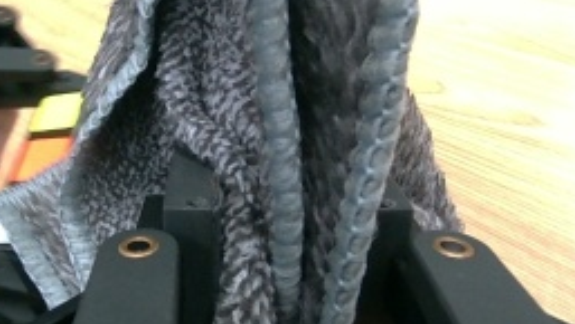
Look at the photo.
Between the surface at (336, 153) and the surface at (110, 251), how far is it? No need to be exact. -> 4 centimeters
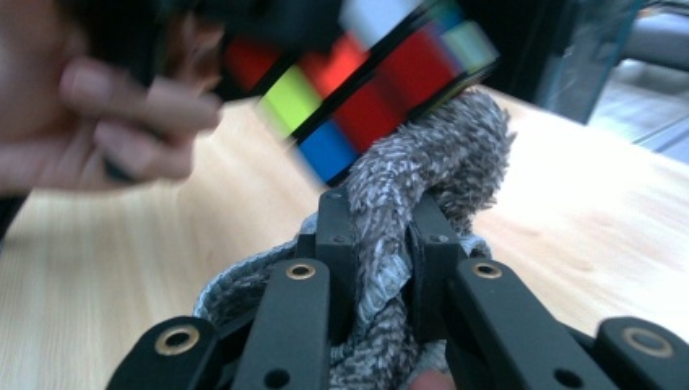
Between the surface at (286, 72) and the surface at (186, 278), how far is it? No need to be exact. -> 18 centimeters
